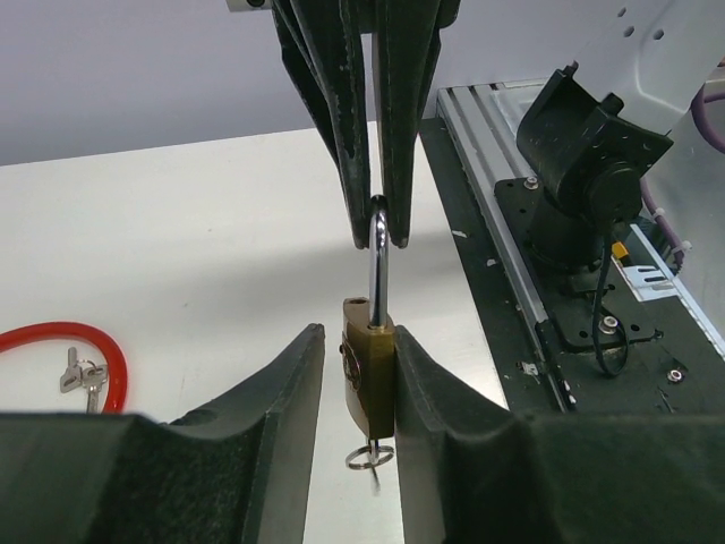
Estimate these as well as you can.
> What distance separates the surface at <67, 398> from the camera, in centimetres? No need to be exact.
33 centimetres
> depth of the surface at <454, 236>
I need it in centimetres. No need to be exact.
44 centimetres
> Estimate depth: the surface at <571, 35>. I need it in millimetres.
562 millimetres
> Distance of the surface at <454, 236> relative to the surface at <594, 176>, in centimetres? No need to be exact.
17 centimetres
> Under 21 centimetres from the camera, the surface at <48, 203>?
no
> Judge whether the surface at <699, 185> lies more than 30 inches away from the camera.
no
